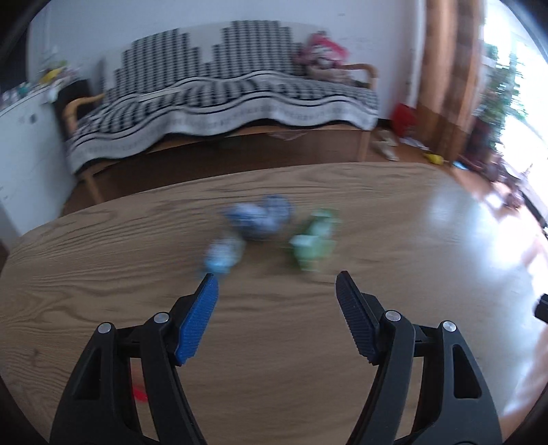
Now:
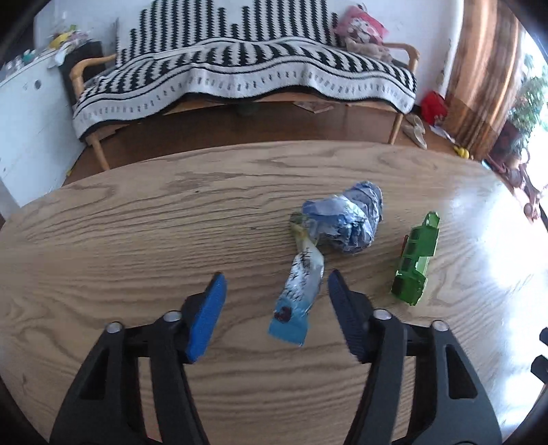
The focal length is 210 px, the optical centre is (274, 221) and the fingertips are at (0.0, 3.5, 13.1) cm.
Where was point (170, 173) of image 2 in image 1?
[155, 201]
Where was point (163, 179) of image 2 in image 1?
[150, 205]
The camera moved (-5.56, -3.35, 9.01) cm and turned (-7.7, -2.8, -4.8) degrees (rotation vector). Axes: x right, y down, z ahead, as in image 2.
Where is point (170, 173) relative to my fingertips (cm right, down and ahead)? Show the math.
Match in image 1: (155, 201)
Lens distortion: too large to triangulate
Depth ≈ 19.7 cm
Right of the camera ≈ -10.9 cm
Down from the camera ≈ -5.1 cm
From the fingertips = (right, down, depth) - fingertips = (-10.9, -5.1, 19.7) - (0.0, 3.5, 13.1) = (-10.9, -8.6, 6.6) cm
Would the fingertips close on that exact spot? no
